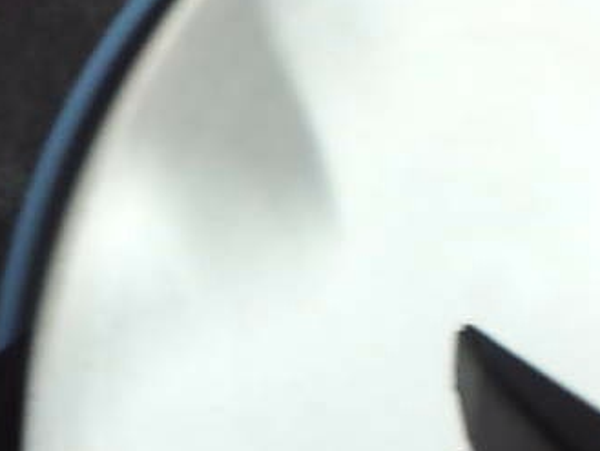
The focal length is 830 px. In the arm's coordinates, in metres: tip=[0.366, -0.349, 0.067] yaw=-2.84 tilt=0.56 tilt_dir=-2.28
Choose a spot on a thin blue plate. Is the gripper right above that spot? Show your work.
Thin blue plate: at (64, 136)
Going straight down, the gripper lands at: (178, 306)
Offset right in the picture ≈ -0.020 m
Offset up in the picture ≈ 0.031 m
Picture right, in the arm's axes = (cos(yaw), sin(yaw)) = (cos(-2.84), sin(-2.84)) = (-0.955, -0.297)
Picture up, in the arm's axes = (-sin(yaw), cos(yaw)) = (0.297, -0.955)
Move = offset right * picture right + offset up * picture up = -0.020 * (-0.955, -0.297) + 0.031 * (0.297, -0.955) = (0.028, -0.024) m
New position = tip + move = (0.366, -0.349) + (0.028, -0.024) = (0.394, -0.373) m
Length of the move = sqrt(0.028^2 + (-0.024)^2) = 0.037 m
Lined up (within 0.02 m)? 0.037 >= 0.02, so no
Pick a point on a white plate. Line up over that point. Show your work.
White plate: at (476, 81)
Going straight down, the gripper lands at: (178, 306)
Offset right in the picture ≈ 0.071 m
Offset up in the picture ≈ 0.041 m
Picture right, in the arm's axes = (cos(yaw), sin(yaw)) = (cos(-2.84), sin(-2.84)) = (-0.955, -0.297)
Picture up, in the arm's axes = (-sin(yaw), cos(yaw)) = (0.297, -0.955)
Move = offset right * picture right + offset up * picture up = 0.071 * (-0.955, -0.297) + 0.041 * (0.297, -0.955) = (-0.056, -0.060) m
New position = tip + move = (0.366, -0.349) + (-0.056, -0.060) = (0.310, -0.409) m
Length of the move = sqrt((-0.056)^2 + (-0.060)^2) = 0.082 m
Already lined up (within 0.02 m)? 0.082 >= 0.02, so no
